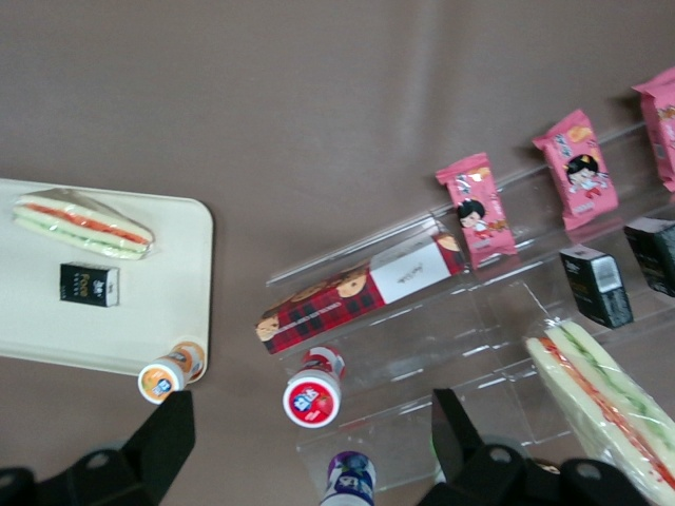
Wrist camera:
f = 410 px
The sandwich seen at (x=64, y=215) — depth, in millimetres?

535 millimetres

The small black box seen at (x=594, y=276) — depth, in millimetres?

371 millimetres

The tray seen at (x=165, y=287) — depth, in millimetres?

574 millimetres

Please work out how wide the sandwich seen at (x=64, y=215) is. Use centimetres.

6.8 centimetres

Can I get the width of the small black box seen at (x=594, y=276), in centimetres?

5.0 centimetres

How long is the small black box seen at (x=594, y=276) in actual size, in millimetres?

80 millimetres

